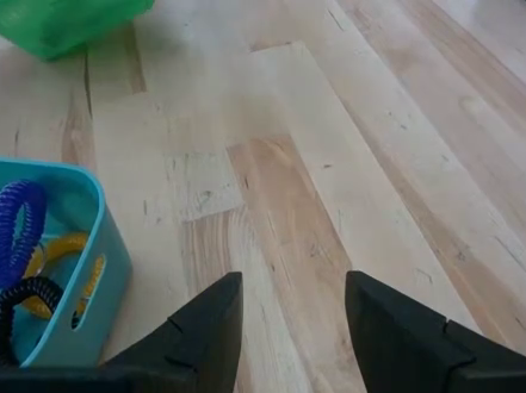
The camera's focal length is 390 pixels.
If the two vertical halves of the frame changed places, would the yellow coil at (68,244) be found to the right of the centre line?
yes
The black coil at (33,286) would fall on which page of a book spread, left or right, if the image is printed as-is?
left
